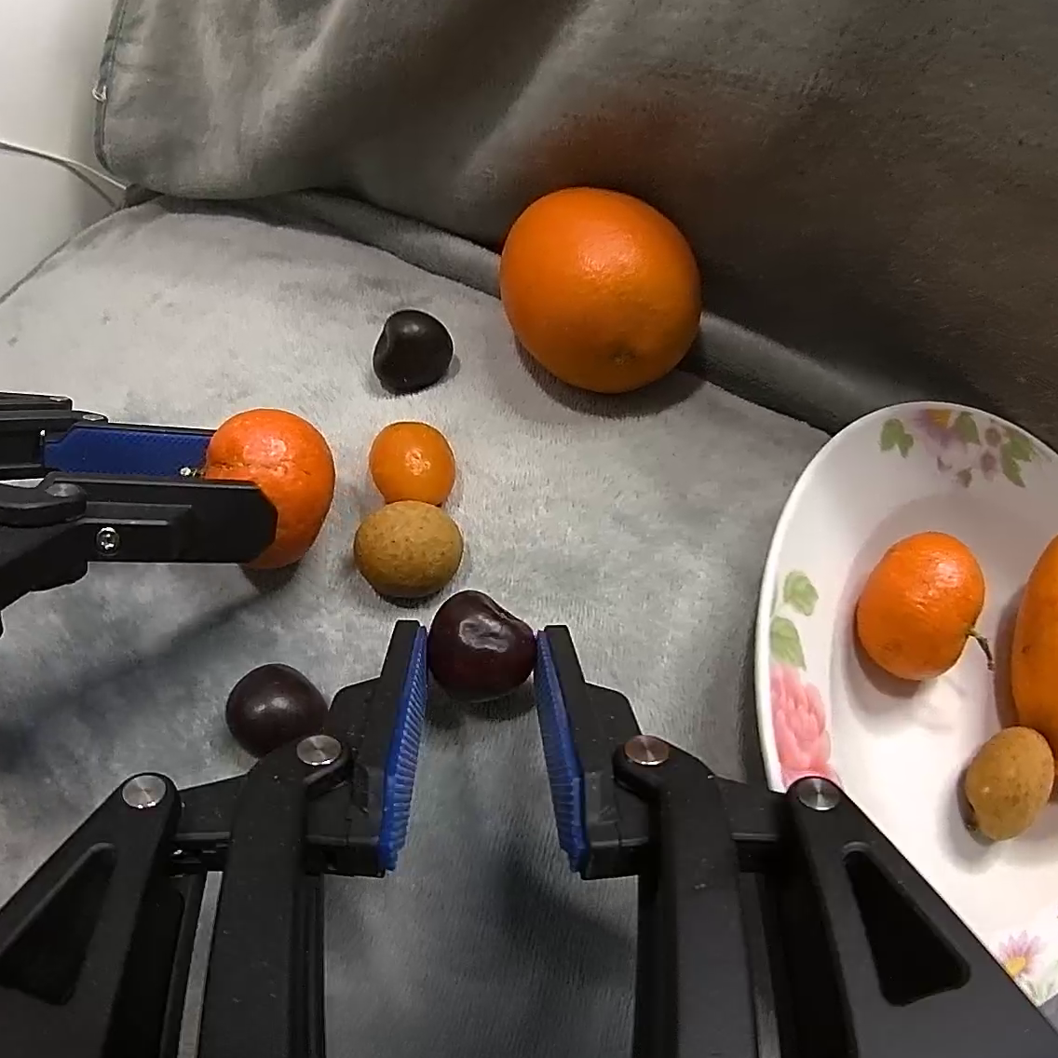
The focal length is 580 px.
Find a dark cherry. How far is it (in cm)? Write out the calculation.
Pixel: (481, 649)
Endpoints: (433, 619), (520, 682)
Size in pixels = sqrt((520 - 433)^2 + (682 - 619)^2) = 107 px
Actual size ≈ 2.4 cm
Depth = focal length * actual size / size in pixels = 580 * 2.4 / 107 = 13.0 cm
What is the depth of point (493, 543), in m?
0.16
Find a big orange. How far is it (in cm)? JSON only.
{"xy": [601, 296], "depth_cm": 15.0}
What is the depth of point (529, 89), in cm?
15.9
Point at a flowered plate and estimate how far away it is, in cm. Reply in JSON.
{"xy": [839, 708], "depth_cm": 10.8}
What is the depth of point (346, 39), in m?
0.16
